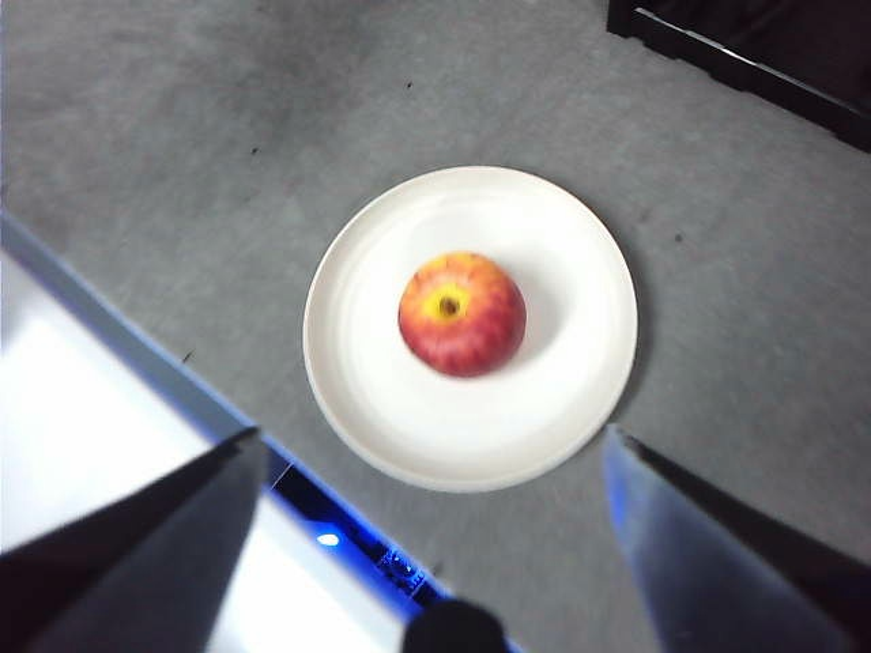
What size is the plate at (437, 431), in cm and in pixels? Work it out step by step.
Real size ~ 19.8 cm
Endpoints: (304, 329), (636, 329)
Apparent size = 636 - 304 = 332 px
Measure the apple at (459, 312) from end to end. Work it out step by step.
Real size ~ 6.9 cm
Endpoints: (417, 270), (507, 360)
Apparent size = sqrt((507 - 417)**2 + (360 - 270)**2) = 127 px
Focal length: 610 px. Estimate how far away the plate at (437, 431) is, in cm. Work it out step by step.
Distance from the camera = focal length * real size / apparent size = 610 * 19.8 / 332 = 36.4 cm
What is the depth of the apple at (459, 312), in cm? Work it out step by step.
Distance from the camera = focal length * real size / apparent size = 610 * 6.9 / 127 = 33.1 cm
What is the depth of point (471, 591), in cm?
34.7
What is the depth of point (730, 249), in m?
0.369
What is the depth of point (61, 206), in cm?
46.3
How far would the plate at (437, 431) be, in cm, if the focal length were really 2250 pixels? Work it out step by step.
Distance from the camera = focal length * real size / apparent size = 2250 * 19.8 / 332 = 134.2 cm
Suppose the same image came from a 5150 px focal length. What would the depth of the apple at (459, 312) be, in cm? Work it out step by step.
Distance from the camera = focal length * real size / apparent size = 5150 * 6.9 / 127 = 279.8 cm
